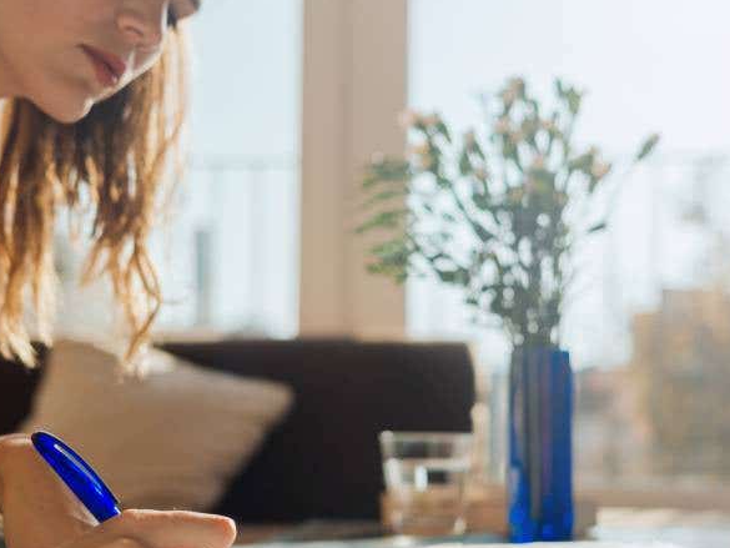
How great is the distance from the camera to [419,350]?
2738mm

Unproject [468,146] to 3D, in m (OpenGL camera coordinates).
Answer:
(0.10, 0.13, -1.39)

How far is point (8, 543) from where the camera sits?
3.38 ft

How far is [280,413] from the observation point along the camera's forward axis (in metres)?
2.67

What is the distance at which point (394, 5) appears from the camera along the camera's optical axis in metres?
3.56

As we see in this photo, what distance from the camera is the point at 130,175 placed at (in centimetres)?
162

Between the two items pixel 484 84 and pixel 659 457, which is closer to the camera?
pixel 484 84

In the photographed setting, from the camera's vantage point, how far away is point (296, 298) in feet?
11.7

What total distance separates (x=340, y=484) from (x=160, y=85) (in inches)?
48.2

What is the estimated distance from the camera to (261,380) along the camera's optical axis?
8.95ft

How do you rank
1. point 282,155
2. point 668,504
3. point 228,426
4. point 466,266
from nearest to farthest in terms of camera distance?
point 466,266 → point 228,426 → point 668,504 → point 282,155

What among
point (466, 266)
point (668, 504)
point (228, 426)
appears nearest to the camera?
point (466, 266)

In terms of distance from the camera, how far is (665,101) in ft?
12.8

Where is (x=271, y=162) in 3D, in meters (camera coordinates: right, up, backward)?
(-0.35, 0.41, -5.09)

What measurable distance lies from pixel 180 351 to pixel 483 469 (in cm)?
101

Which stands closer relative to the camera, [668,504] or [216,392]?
[216,392]

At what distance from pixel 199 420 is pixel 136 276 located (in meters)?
0.99

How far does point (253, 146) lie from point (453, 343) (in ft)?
5.22

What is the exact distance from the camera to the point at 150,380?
263cm

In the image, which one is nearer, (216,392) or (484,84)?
(216,392)

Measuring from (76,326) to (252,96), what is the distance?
83cm

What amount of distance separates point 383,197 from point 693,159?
12.5 ft

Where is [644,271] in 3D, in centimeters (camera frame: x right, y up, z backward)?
(99, 1, -490)
